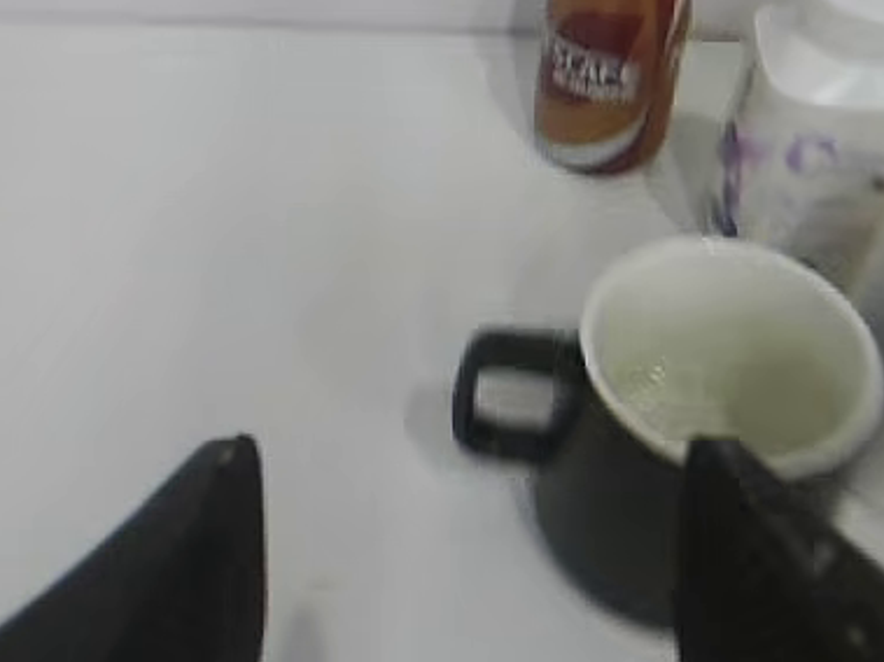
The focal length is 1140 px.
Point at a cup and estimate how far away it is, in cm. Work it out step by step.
Location: (712, 336)
Edges: (534, 515), (802, 265)
Span in pixels = sqrt((802 - 534)**2 + (515 - 265)**2) = 367 px
Actual span ~ 11.1 cm
Depth = focal length * actual span / span in pixels = 1140 * 11.1 / 367 = 34.5 cm
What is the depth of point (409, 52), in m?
0.539
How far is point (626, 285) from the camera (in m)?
0.337
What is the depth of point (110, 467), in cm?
37.3
